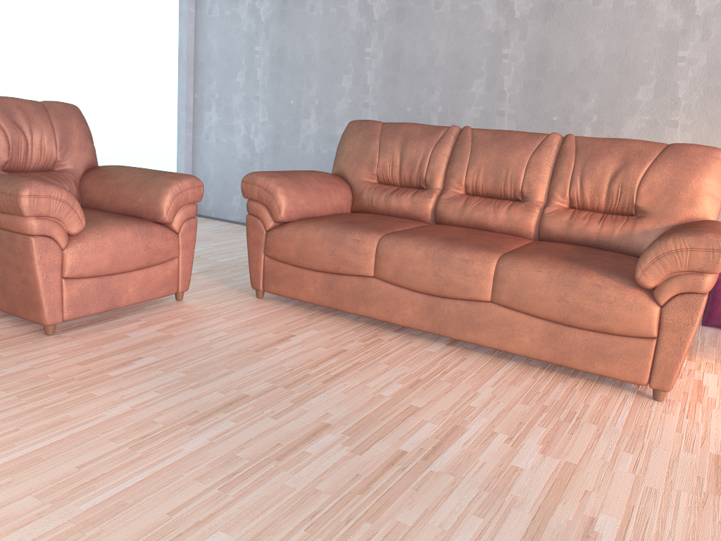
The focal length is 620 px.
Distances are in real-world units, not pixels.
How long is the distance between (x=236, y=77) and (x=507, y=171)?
2.97 m

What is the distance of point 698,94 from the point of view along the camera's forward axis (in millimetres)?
3604

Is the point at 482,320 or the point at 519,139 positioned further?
the point at 519,139

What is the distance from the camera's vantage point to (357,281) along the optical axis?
9.56ft

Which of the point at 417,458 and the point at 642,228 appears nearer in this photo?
the point at 417,458

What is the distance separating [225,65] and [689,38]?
11.6ft

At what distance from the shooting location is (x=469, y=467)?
177 centimetres

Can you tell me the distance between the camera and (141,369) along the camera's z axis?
2.26 meters

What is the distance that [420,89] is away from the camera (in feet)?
14.6

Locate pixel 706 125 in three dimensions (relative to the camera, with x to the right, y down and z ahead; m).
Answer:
(2.00, -0.84, 3.61)

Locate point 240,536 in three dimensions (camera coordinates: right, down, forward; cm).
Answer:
(-27, 60, 140)

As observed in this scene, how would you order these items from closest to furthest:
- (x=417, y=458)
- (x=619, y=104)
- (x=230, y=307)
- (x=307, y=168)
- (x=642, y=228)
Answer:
(x=417, y=458)
(x=642, y=228)
(x=230, y=307)
(x=619, y=104)
(x=307, y=168)

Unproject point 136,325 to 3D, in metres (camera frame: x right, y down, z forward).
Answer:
(-0.97, 0.24, 2.71)

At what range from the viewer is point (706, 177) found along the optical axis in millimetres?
2788

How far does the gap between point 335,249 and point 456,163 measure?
34.8 inches

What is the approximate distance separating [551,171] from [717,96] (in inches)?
49.9

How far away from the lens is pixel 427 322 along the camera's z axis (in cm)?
276

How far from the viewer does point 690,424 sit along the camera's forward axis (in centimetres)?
217

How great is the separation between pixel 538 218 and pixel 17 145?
248cm

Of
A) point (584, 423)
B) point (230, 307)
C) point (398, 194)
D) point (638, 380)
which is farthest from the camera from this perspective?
point (398, 194)

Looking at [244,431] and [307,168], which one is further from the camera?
[307,168]

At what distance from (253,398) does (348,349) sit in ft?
2.07

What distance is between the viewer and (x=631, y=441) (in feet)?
6.59
